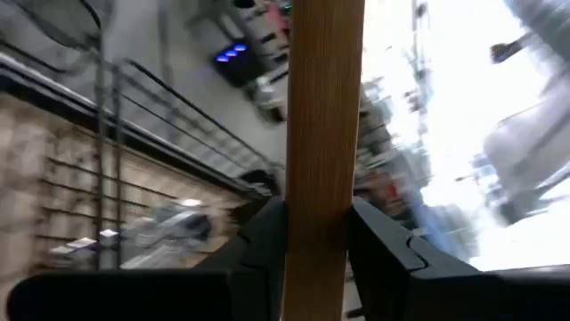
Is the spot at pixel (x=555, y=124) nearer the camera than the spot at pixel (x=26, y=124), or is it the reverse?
the spot at pixel (x=26, y=124)

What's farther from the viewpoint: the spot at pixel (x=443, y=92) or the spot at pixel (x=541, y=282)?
the spot at pixel (x=443, y=92)

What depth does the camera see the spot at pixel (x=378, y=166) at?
4.27 metres

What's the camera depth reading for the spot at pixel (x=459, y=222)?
3.79 metres

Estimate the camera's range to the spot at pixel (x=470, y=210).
3.74 metres

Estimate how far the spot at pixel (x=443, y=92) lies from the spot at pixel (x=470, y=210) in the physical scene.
1.60 metres

